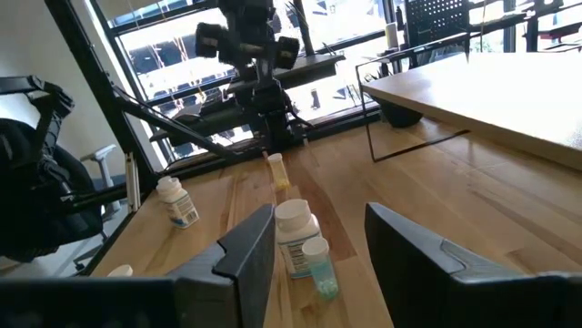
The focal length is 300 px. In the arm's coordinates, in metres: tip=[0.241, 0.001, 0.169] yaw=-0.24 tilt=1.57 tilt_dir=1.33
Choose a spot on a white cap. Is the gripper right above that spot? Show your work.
White cap: pixel (316, 247)
Spot straight below the gripper: below the picture
Error right in the picture ≈ -0.022 m
Error up in the picture ≈ 0.150 m
Picture right, in the arm's axes = (cos(yaw), sin(yaw)) = (cos(-0.24), sin(-0.24)) = (0.971, -0.238)
Picture up, in the arm's axes = (-sin(yaw), cos(yaw)) = (0.238, 0.971)
Move = error right × picture right + error up × picture up = -0.022 × (0.971, -0.238) + 0.150 × (0.238, 0.971) = (0.014, 0.151) m
Goal = tip + move = (0.241, 0.001) + (0.014, 0.151) = (0.255, 0.152) m
Distance to move = √(0.014² + 0.151²) = 0.152 m
Lined up (within 0.02 m)? 0.152 ≥ 0.02, so no
